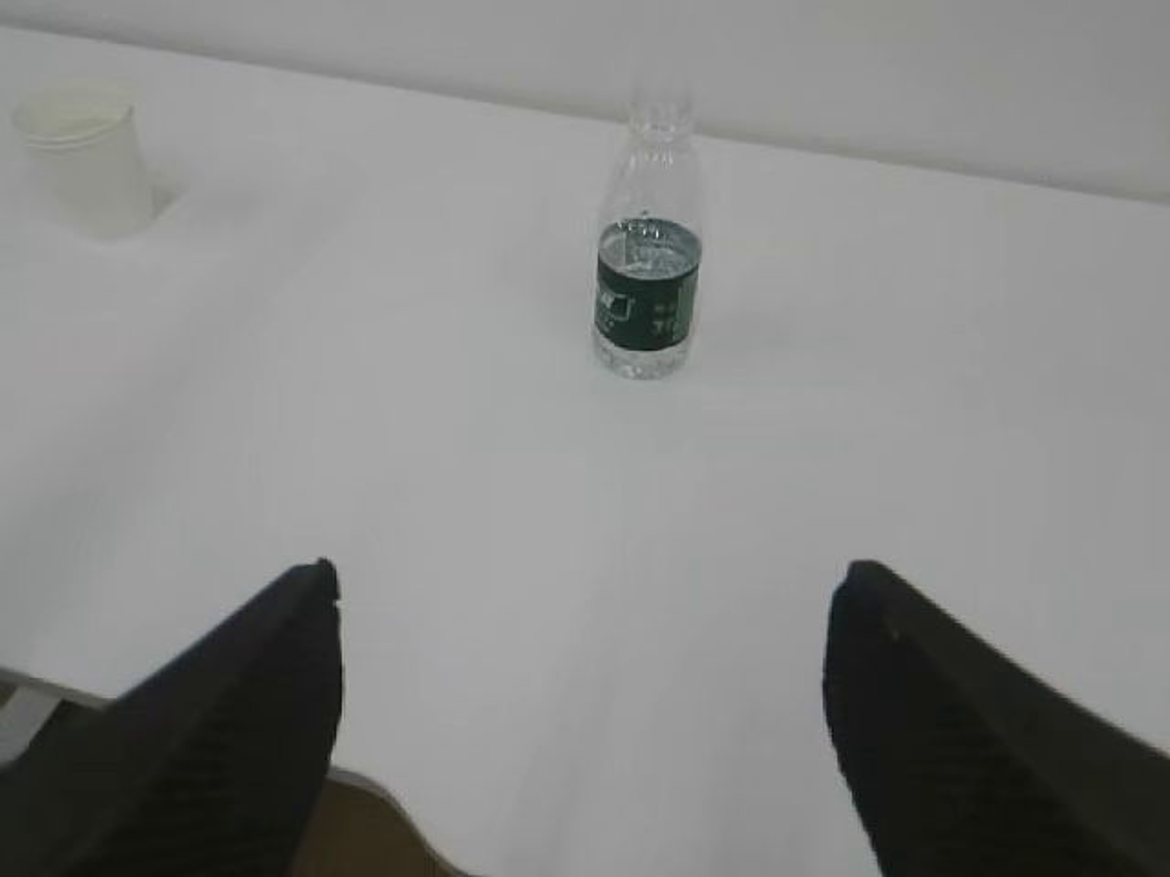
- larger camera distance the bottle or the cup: the cup
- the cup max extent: 116mm
